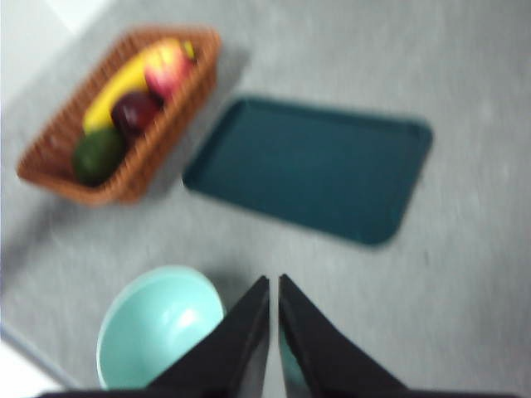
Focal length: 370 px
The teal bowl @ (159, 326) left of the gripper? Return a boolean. True
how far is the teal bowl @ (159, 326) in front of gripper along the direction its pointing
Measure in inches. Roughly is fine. 8
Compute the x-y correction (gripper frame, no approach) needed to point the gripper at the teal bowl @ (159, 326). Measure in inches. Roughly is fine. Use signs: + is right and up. [-4, -7]
